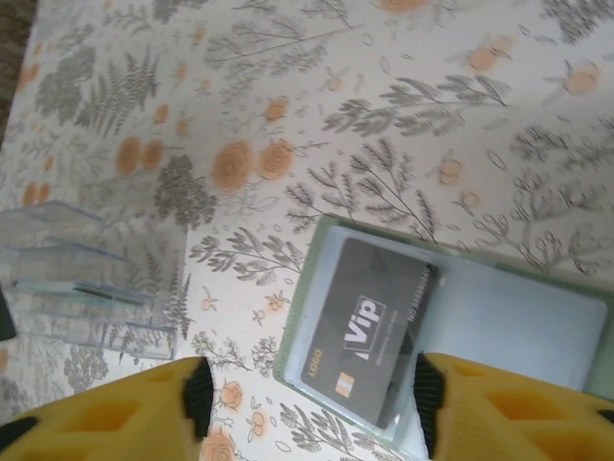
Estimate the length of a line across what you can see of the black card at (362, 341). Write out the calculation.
True size ~ 8.4 cm
Edges: (342, 405), (392, 252)
Apparent size = sqrt((392 - 342)**2 + (405 - 252)**2) = 161 px
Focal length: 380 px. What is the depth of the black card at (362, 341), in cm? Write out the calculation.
Distance from the camera = focal length * true size / apparent size = 380 * 8.4 / 161 = 19.8 cm
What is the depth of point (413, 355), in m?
0.181
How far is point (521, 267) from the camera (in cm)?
17.1
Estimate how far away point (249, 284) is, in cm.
25.5
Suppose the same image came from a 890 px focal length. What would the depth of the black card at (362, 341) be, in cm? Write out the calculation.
Distance from the camera = focal length * true size / apparent size = 890 * 8.4 / 161 = 46.4 cm
